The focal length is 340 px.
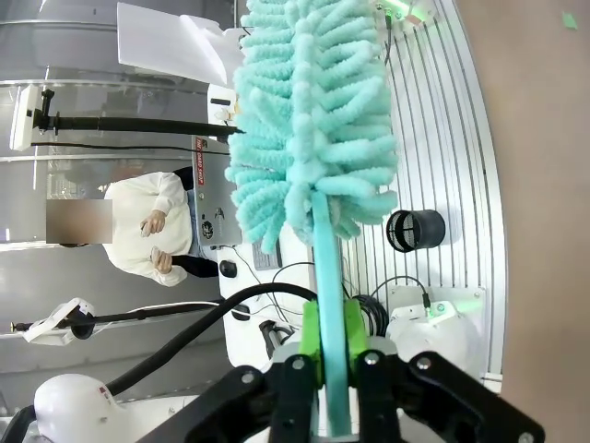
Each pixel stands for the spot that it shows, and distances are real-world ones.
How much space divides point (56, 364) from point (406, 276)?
6.662 feet

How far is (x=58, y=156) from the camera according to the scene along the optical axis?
1.791 metres

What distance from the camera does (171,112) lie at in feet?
7.674

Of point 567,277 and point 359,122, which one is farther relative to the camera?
point 567,277

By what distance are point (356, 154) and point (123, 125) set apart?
33.3 cm

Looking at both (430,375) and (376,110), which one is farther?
(376,110)

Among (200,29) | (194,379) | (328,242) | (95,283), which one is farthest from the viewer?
(194,379)

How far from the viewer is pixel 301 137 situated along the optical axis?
134mm

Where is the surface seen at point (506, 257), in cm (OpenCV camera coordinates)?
(31.1, 3.7, 40.8)

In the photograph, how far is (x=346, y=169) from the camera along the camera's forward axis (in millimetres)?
143

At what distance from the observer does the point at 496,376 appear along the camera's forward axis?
16.10 inches

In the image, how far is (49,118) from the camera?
32.0 cm

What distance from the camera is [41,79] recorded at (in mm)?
1798

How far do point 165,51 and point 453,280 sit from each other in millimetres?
722

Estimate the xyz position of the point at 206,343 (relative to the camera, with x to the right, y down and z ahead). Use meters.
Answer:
(-0.544, 0.755, 2.118)

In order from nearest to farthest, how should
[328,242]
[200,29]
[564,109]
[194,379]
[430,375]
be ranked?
[430,375] → [328,242] → [564,109] → [200,29] → [194,379]

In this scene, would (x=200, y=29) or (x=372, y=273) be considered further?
(x=200, y=29)

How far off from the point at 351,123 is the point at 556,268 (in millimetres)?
379

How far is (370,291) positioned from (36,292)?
1953 mm

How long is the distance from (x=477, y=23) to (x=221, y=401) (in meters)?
0.558

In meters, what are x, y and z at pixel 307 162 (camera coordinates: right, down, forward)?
(0.008, -0.028, 0.137)

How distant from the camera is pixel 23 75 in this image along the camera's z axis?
172.5cm

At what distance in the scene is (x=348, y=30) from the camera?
5.53 inches
